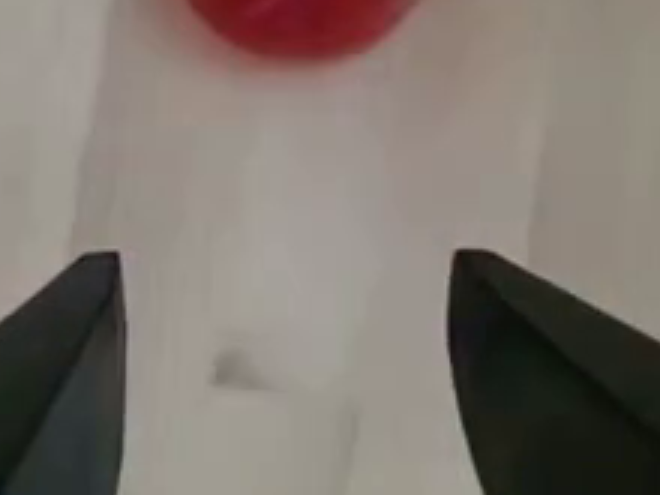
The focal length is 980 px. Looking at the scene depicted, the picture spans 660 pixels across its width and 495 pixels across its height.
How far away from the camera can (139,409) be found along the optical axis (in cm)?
26.9

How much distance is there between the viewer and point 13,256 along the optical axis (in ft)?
0.816

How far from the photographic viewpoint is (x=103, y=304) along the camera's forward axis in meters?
0.089

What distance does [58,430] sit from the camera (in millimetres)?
71

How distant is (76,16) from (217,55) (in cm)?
4.1

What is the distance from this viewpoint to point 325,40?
25.5 cm

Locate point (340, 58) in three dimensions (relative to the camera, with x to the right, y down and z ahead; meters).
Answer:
(0.002, -0.054, 0.275)

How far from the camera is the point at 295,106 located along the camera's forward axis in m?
0.276

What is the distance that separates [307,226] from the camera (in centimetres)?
28.2

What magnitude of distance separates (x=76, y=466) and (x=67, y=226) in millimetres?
184

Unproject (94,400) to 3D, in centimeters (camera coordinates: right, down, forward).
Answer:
(-2.0, 1.3, 8.3)

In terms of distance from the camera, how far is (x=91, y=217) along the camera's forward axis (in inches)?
10.07

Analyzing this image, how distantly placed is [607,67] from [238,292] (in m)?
0.139

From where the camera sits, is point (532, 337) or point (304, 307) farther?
point (304, 307)

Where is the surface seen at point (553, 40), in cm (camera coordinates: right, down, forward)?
(6.8, -6.5, 30.8)

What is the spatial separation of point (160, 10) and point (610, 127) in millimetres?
150

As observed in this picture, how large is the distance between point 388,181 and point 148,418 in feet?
0.316

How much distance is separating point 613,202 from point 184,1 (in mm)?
153

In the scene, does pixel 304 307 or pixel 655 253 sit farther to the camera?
pixel 655 253

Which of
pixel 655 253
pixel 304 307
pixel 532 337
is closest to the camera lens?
pixel 532 337

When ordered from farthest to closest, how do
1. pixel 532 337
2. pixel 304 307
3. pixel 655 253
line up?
1. pixel 655 253
2. pixel 304 307
3. pixel 532 337

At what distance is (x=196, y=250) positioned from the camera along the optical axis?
26.9 cm

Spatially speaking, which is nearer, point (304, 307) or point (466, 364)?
point (466, 364)
